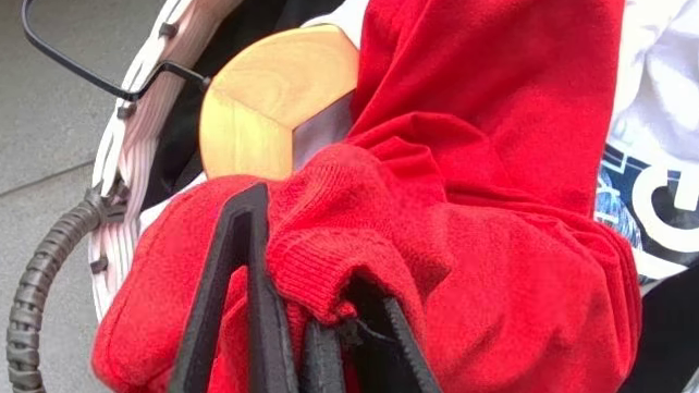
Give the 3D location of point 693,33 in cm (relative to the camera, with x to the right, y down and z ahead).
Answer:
(15.1, -7.3, 35.4)

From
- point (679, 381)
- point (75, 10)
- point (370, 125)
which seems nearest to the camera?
point (370, 125)

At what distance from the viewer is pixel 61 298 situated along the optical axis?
2.067ft

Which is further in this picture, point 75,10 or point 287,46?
point 75,10

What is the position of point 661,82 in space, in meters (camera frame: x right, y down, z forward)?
(0.142, -0.053, 0.365)

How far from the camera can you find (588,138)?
336mm

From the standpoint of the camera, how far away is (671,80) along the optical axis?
1.194 ft

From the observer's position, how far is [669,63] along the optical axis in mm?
362

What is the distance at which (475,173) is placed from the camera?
0.328 m

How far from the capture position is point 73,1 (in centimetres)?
62.1

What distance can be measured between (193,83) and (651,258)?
0.784 feet

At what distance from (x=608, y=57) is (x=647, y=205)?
0.283 feet

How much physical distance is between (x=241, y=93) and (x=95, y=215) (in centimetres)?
8.9

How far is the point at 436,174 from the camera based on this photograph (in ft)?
1.066

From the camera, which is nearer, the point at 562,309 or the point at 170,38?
the point at 562,309

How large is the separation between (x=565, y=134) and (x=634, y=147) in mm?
60

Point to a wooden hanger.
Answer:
(273,98)

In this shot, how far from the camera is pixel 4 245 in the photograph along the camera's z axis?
25.06 inches
